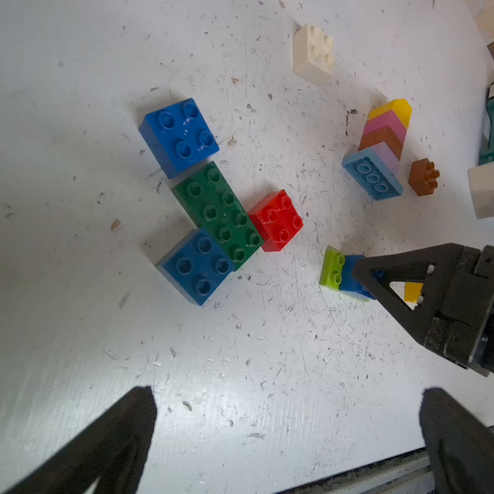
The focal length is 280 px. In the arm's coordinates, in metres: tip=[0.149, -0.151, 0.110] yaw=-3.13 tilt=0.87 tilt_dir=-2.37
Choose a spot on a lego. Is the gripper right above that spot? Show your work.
Lego: at (174, 129)
Going straight down, the gripper lands at: (182, 343)
Offset right in the image: about -0.015 m
Offset up in the image: about 0.117 m
Image right, in the arm's axes = (cos(yaw), sin(yaw)) = (cos(-3.13), sin(-3.13)) = (-1.000, -0.012)
Image up, in the arm's axes = (-sin(yaw), cos(yaw)) = (0.012, -1.000)
Move = offset right * image right + offset up * image up = -0.015 * (-1.000, -0.012) + 0.117 * (0.012, -1.000) = (0.016, -0.117) m
Goal = tip + move = (0.149, -0.151) + (0.016, -0.117) = (0.165, -0.268) m
Length of the move = sqrt(0.016^2 + (-0.117)^2) = 0.118 m
Lined up (within 0.02 m)? 0.118 >= 0.02, so no
